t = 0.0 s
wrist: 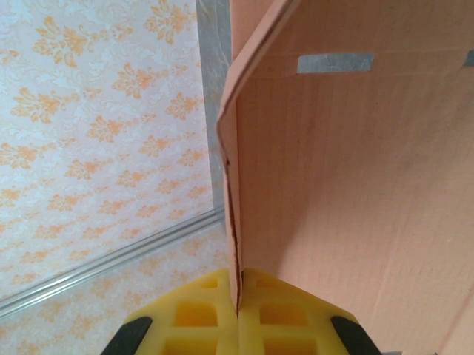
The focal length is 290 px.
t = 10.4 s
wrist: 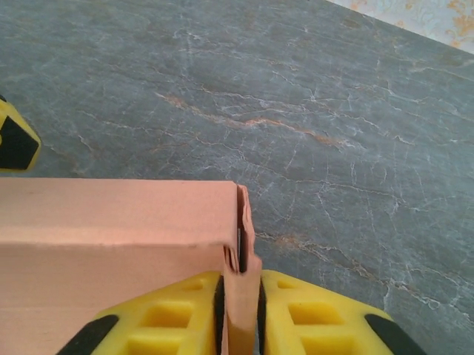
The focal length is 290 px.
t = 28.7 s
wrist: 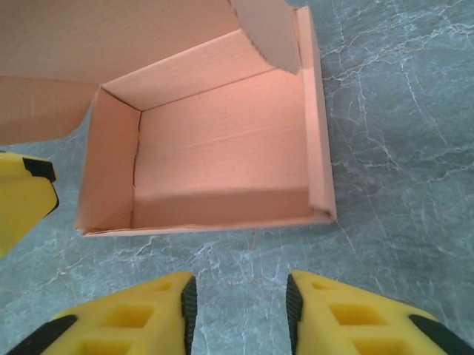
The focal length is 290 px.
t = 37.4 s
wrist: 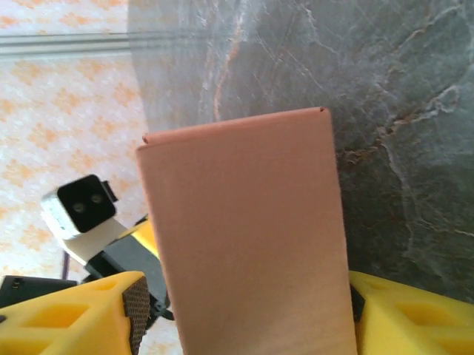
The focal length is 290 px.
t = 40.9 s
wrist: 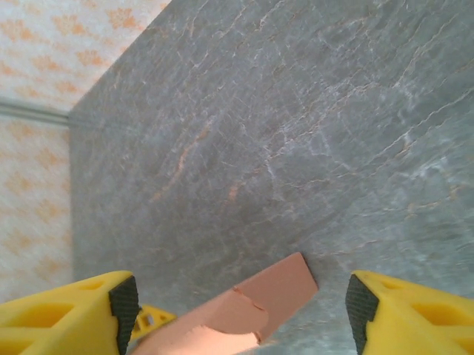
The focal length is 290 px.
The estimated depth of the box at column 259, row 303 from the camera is 216 mm.
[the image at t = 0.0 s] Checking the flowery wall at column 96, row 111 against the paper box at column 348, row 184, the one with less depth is the paper box.
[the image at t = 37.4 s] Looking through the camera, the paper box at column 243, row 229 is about 67 mm away.
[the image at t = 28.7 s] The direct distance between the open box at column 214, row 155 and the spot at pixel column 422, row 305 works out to 133 mm.
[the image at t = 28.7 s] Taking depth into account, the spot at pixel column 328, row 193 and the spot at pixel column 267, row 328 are 81 mm apart.
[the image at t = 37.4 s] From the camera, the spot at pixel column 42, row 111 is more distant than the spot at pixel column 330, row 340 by 556 mm.
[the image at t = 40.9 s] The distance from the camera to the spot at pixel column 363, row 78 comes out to 259 mm.
